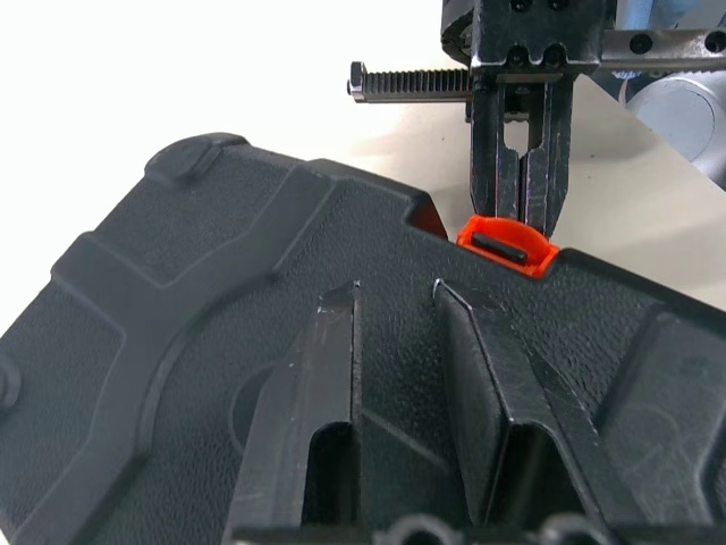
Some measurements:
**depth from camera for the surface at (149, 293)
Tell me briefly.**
I'd say 5.1 in.

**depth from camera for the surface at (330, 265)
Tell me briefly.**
I'd say 4.6 in.

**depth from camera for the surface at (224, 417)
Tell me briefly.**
I'd say 4.1 in.

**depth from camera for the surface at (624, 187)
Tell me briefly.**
I'd say 6.4 in.

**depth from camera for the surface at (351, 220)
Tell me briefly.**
I'd say 4.7 in.

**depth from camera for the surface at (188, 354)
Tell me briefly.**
I'd say 4.6 in.

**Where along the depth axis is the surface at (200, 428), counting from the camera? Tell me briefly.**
About 4.1 in from the camera.

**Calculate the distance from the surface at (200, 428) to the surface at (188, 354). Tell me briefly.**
Looks like 0.8 in.

